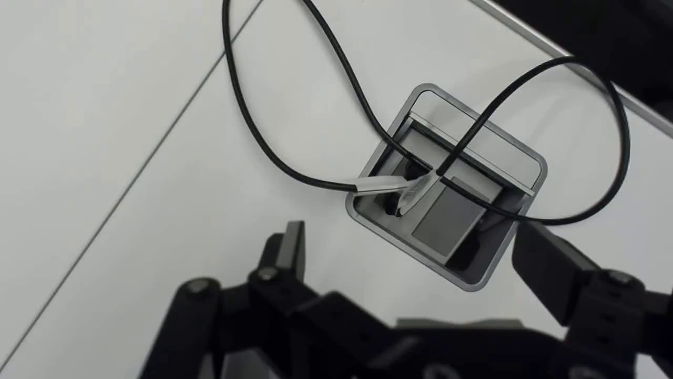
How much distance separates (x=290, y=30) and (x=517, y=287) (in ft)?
1.118

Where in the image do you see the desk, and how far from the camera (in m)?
(210, 199), 0.360 m

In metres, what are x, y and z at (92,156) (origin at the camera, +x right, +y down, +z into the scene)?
(-0.224, -0.031, 0.351)

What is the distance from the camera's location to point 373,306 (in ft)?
1.218

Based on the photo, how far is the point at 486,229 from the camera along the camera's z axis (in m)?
0.387

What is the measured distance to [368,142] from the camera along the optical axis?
377 mm

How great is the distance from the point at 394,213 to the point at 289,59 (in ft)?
0.592

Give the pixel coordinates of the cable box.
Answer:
(449,218)

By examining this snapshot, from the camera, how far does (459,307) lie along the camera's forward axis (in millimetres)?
380

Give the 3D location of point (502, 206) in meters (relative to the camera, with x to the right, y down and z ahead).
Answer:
(0.164, 0.015, 0.387)

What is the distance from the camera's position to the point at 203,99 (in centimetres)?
36.6

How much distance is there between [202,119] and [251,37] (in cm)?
9.3

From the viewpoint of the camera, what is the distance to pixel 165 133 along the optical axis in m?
0.361

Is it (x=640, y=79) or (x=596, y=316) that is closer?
(x=596, y=316)

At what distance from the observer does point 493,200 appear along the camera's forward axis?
390mm

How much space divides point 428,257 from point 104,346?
0.306m

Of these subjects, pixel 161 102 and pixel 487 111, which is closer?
pixel 487 111

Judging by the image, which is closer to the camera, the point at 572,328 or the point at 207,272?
the point at 572,328

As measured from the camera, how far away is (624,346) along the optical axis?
84 millimetres
